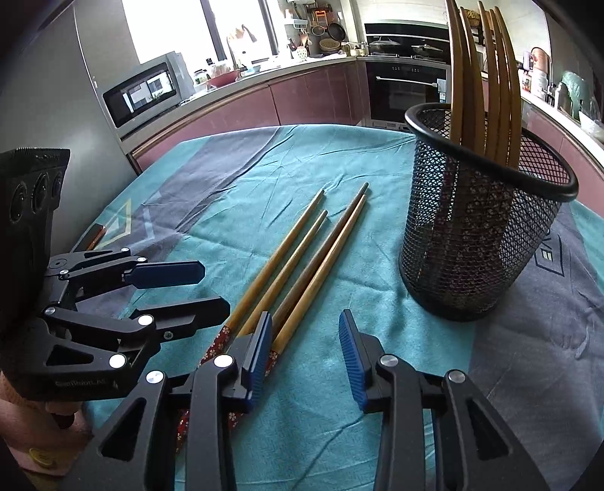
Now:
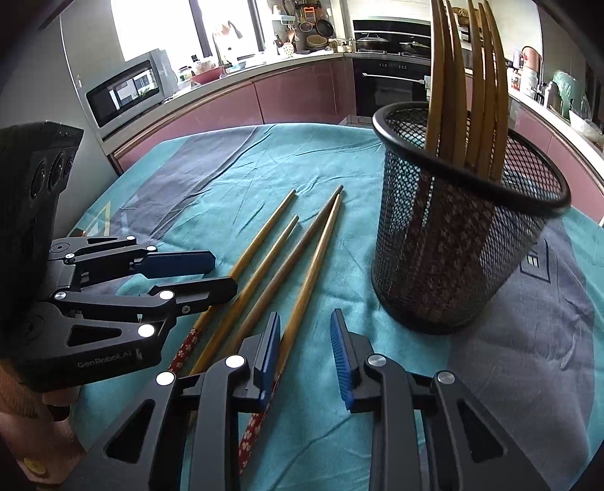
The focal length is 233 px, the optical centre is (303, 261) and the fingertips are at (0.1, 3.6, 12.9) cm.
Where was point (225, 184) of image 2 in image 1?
[251, 181]
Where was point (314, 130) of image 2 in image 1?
[336, 131]
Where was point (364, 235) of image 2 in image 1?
[390, 230]
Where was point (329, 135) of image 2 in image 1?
[351, 136]
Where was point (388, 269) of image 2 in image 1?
[415, 258]
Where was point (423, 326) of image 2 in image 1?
[449, 312]
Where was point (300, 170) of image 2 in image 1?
[324, 169]
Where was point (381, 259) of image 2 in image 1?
[408, 250]
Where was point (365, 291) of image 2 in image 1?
[394, 281]
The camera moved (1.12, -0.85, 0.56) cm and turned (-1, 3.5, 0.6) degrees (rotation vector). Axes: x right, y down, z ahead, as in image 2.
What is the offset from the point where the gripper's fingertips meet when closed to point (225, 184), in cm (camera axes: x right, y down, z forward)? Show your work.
In image 1: (251, 181)
Lens distortion: too large to triangulate
Estimated depth ≈ 23.4 cm
Right of the camera ≈ -8.5 cm
Down from the camera ≈ -8.4 cm
From the fingertips = (right, down, depth) − fingertips = (-8.5, -8.4, 23.4) − (0.1, 3.6, 12.9) = (-8.6, -12.0, 10.5) cm
Would closing now pinch that exact spot? no
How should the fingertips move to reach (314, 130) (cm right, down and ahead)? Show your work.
In image 1: (336, 131)
Lens distortion: too large to triangulate
Estimated depth ≈ 26.7 cm
Right of the camera ≈ 1.3 cm
Down from the camera ≈ -16.9 cm
From the fingertips = (right, down, depth) − fingertips = (1.3, -16.9, 26.7) − (0.1, 3.6, 12.9) = (1.2, -20.5, 13.8) cm
Would closing now pinch that exact spot? no
